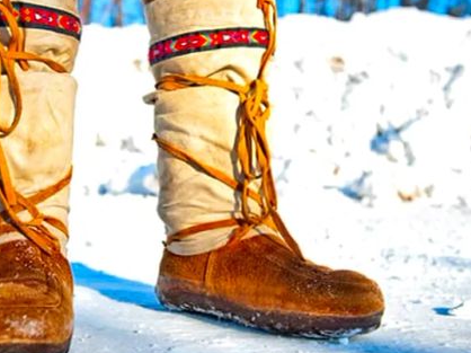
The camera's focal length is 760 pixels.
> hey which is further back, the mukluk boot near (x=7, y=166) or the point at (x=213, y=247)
The point at (x=213, y=247)
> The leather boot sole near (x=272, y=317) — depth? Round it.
Approx. 87 cm
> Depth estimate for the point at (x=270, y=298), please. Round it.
Approx. 88 cm
